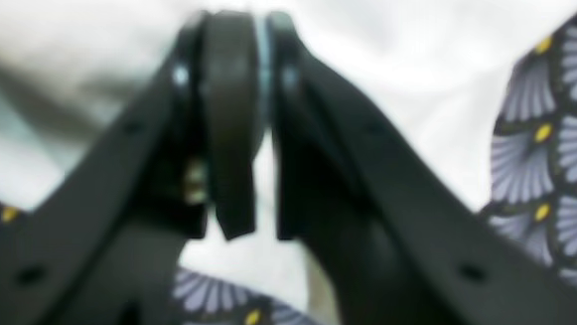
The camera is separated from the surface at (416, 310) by 0.065 m.
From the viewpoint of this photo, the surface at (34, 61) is 0.117 m away.
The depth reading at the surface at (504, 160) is 0.179 m.
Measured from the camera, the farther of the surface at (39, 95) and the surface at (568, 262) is the surface at (568, 262).
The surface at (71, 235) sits 0.065 m from the camera.
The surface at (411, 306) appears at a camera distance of 0.067 m.
